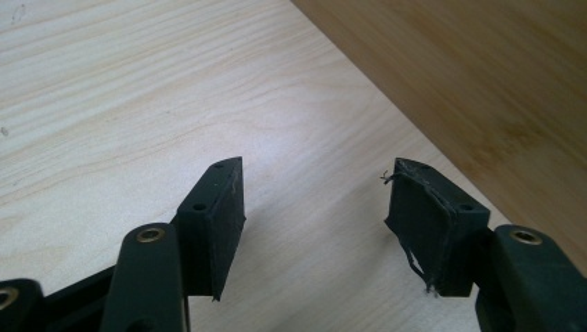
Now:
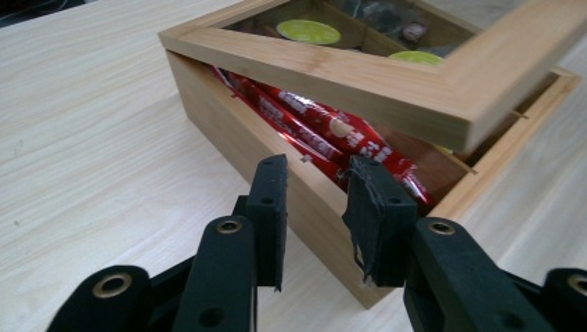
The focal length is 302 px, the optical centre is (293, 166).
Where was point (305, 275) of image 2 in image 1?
hidden
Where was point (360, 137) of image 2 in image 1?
out of view
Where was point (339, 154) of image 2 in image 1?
out of view
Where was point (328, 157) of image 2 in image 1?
out of view
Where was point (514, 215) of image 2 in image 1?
out of view
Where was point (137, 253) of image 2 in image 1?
hidden
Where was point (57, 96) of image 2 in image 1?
out of view
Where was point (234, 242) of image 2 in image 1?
on the gripper
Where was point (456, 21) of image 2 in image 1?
out of view
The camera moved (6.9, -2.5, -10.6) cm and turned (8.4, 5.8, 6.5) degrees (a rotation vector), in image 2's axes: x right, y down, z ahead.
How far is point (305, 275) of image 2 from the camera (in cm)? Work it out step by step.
In image 1: hidden, so can't triangulate
Estimated depth: about 20.8 cm
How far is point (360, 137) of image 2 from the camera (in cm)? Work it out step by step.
In image 1: out of view, so can't triangulate
Estimated depth: about 18.0 cm
